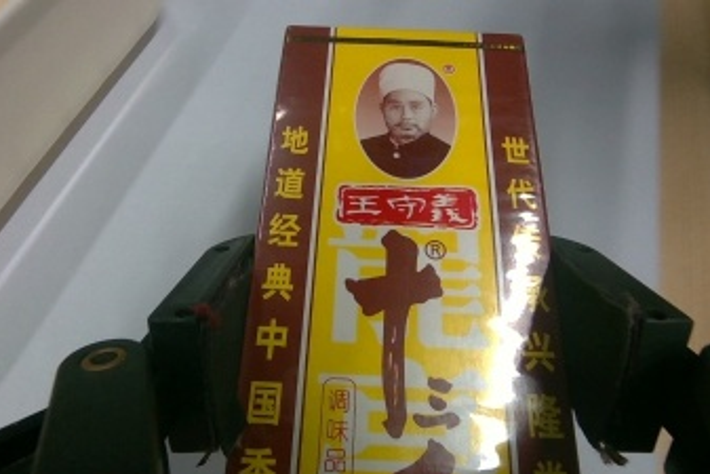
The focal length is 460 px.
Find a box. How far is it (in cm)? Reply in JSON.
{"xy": [405, 397], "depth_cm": 7.1}
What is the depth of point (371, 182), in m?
0.086
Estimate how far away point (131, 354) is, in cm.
6.0
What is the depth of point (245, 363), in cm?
7.3
